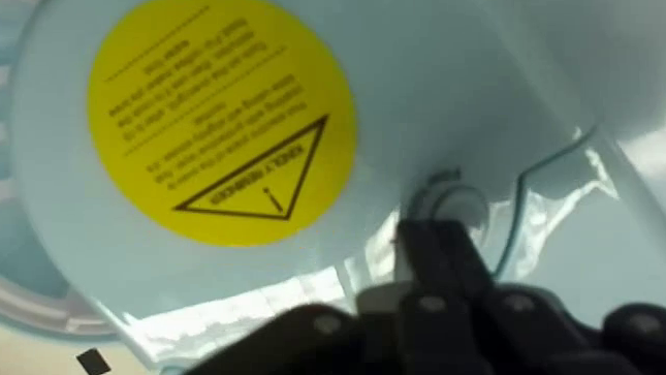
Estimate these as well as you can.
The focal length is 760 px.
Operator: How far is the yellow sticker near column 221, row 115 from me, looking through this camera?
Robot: 174 mm
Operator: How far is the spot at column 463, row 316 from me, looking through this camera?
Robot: 127 mm
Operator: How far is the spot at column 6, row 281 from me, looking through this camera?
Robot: 235 mm
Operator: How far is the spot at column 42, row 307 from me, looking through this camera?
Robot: 234 mm
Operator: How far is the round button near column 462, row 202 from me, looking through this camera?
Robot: 174 mm
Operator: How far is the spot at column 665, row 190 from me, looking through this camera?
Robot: 173 mm
